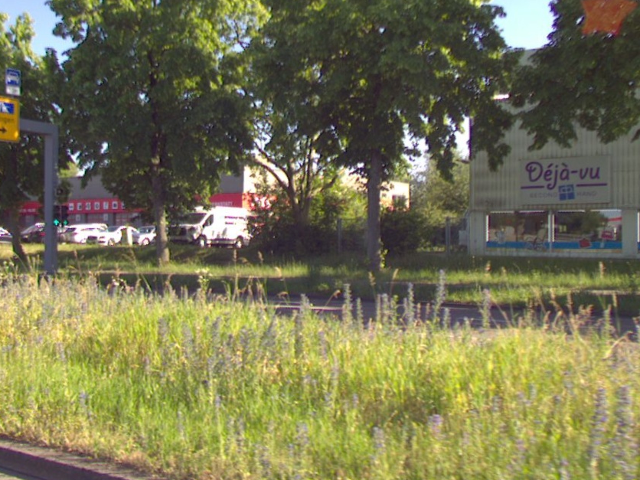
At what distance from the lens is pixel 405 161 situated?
28.1 m

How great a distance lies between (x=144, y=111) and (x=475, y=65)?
12942mm

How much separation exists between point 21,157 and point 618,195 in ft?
88.0

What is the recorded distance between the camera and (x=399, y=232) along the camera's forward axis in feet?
110

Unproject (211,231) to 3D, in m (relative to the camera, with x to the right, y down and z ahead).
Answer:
(-6.27, -0.48, 43.53)

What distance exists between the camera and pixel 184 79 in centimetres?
2884

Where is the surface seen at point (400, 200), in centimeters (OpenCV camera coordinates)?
(344, -169, 3429)

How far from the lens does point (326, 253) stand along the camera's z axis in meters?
36.4

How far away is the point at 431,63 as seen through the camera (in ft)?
73.7

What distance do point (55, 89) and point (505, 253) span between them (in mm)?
20791

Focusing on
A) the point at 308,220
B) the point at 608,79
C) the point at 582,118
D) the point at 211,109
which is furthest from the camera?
the point at 308,220

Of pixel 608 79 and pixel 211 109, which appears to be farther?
pixel 211 109

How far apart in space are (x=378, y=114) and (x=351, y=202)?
18.1m

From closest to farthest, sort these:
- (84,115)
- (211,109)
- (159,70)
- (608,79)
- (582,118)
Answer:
(608,79), (582,118), (211,109), (159,70), (84,115)

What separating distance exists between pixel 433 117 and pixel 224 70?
30.9ft

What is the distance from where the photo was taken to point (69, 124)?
32.4 meters

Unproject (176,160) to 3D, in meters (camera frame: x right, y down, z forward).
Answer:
(-5.61, -3.03, 29.28)

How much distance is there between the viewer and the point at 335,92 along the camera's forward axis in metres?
24.1

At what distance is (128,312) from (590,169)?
27.7 meters

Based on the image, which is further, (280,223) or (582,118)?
(280,223)

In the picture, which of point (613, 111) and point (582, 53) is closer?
point (582, 53)

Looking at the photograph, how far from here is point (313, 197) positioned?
37553 millimetres

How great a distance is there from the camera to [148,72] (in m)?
29.0
